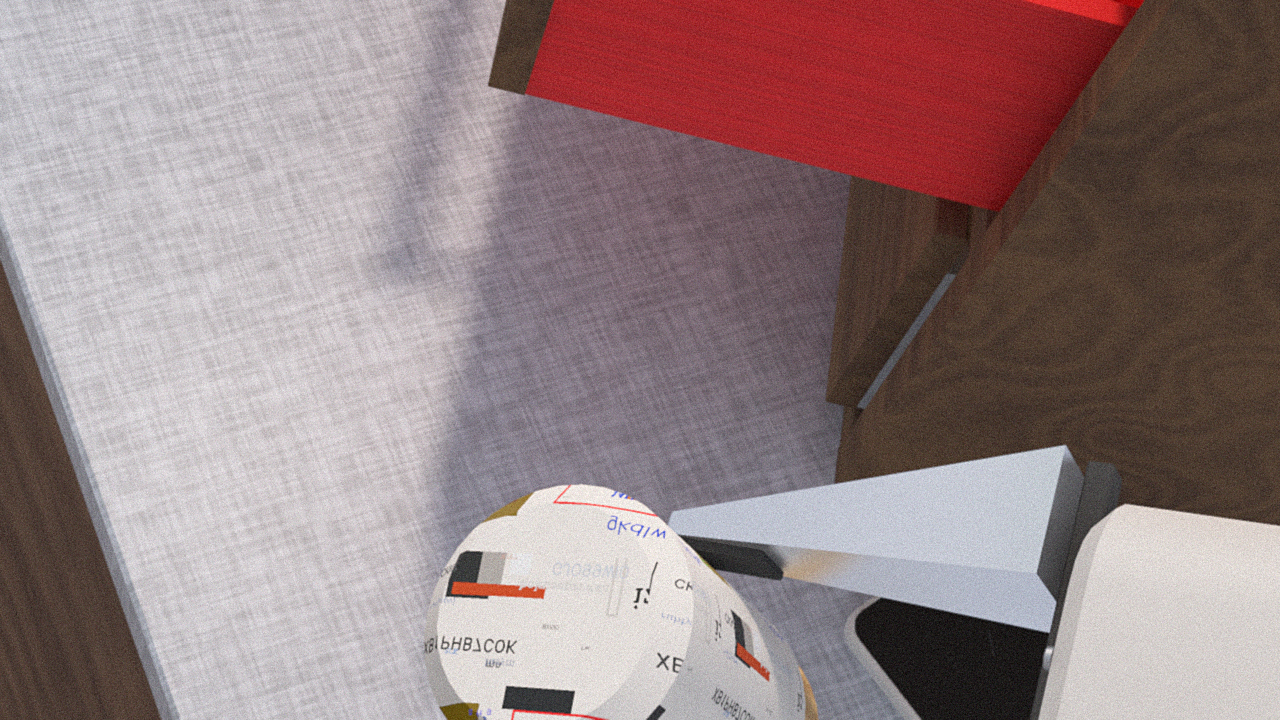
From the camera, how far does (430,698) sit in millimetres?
804

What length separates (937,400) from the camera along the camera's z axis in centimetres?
81.2

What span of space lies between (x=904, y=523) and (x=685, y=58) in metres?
0.257

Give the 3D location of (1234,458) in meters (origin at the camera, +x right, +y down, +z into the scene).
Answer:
(0.210, 0.035, 0.818)

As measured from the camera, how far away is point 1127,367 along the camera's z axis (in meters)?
0.775

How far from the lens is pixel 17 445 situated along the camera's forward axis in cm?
153.3

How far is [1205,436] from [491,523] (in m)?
0.394

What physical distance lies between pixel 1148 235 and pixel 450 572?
1.004 feet

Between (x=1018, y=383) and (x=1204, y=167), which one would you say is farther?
(x=1018, y=383)

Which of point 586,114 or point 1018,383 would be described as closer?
point 1018,383

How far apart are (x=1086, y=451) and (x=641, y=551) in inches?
15.47

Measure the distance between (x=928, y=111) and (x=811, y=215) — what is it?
0.224 m

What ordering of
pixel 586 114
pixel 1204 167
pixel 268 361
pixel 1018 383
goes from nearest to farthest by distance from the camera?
1. pixel 1204 167
2. pixel 1018 383
3. pixel 268 361
4. pixel 586 114

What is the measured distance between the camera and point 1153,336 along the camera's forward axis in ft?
2.480

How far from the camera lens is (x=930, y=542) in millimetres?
481

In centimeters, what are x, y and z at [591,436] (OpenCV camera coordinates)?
(-1.8, 2.9, 86.5)

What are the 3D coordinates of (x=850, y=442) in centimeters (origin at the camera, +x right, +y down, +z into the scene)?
(7.9, 3.1, 86.8)

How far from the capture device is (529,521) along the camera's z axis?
1.581ft

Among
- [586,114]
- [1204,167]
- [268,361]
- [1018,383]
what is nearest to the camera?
[1204,167]

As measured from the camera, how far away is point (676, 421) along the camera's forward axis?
87.6cm

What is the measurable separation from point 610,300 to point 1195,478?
23.0cm

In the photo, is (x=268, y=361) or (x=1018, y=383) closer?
(x=1018, y=383)

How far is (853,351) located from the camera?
0.845 m
